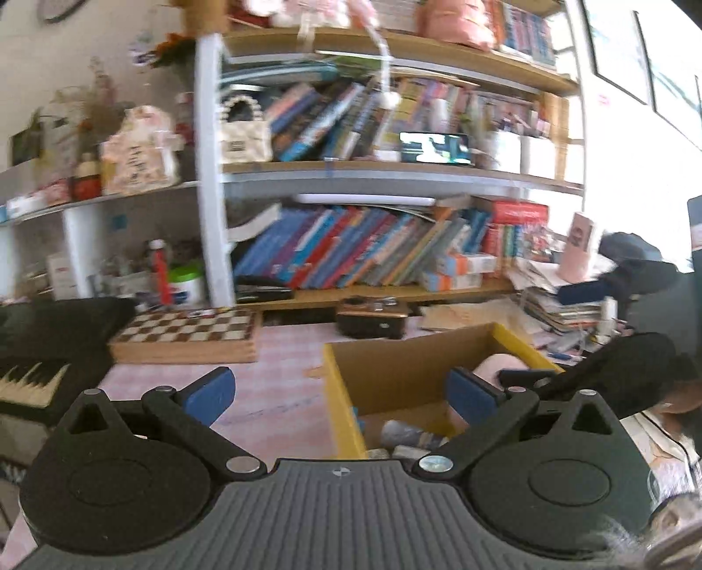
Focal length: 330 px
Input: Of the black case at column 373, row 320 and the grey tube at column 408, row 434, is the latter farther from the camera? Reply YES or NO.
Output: NO
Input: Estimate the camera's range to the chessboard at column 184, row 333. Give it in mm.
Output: approximately 538mm
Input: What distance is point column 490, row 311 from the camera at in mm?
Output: approximately 695mm
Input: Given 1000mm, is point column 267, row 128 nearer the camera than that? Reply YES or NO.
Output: YES
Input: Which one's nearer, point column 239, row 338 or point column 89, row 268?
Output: point column 239, row 338
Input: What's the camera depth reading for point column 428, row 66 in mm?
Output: approximately 638mm
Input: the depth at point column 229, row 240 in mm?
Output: approximately 650mm
